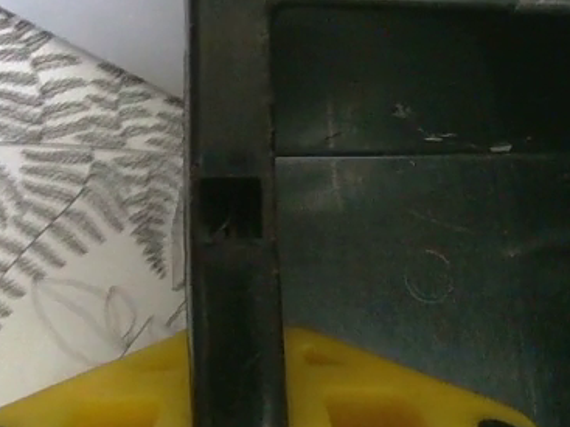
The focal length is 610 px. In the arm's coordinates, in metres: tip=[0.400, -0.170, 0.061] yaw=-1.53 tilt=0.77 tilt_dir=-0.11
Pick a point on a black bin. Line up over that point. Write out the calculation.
Black bin: pixel (427, 232)
Going straight down, the gripper lands at: (212, 350)
Error right in the picture ≈ 0.047 m
Error up in the picture ≈ 0.024 m
Picture right, in the arm's axes = (cos(yaw), sin(yaw)) = (cos(-1.53), sin(-1.53)) = (0.041, -0.999)
Picture up, in the arm's axes = (-sin(yaw), cos(yaw)) = (0.999, 0.041)
Move = error right · picture right + error up · picture up = 0.047 · (0.041, -0.999) + 0.024 · (0.999, 0.041) = (0.026, -0.046) m
Target = tip + move = (0.400, -0.170) + (0.026, -0.046) = (0.426, -0.216) m
Length of the move = √(0.026² + (-0.046)²) = 0.053 m
Already lined up (within 0.02 m)? 0.053 ≥ 0.02, so no
